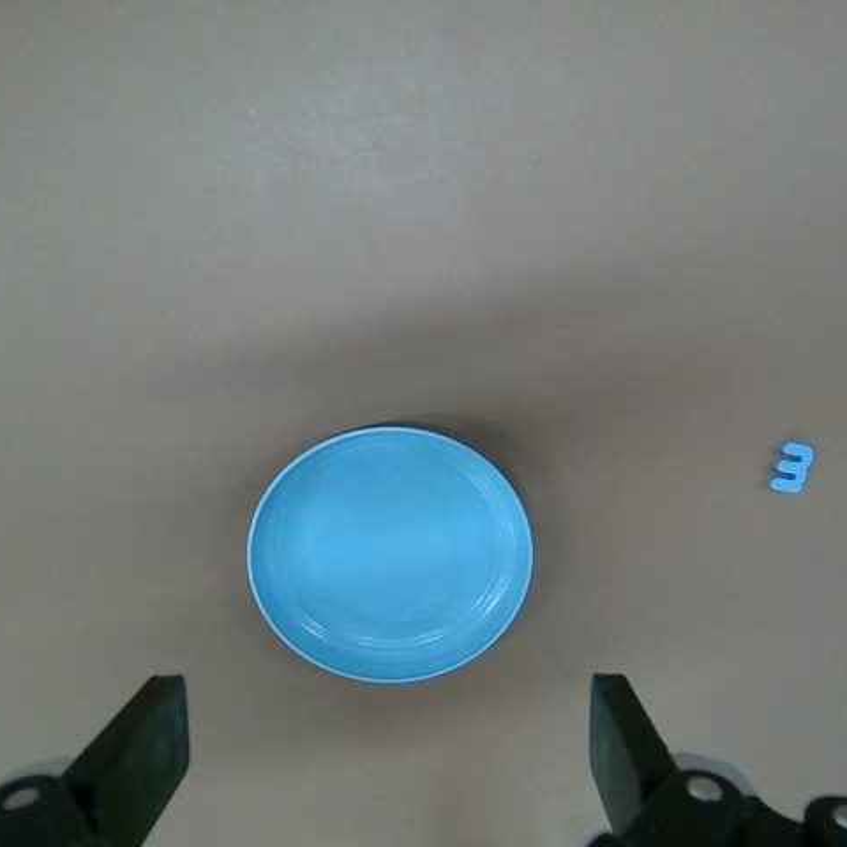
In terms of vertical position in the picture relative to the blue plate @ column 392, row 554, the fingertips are further down.
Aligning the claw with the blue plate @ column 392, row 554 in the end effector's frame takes 2.0 cm left and 5.6 cm down.
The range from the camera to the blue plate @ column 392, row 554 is 49.3 cm.
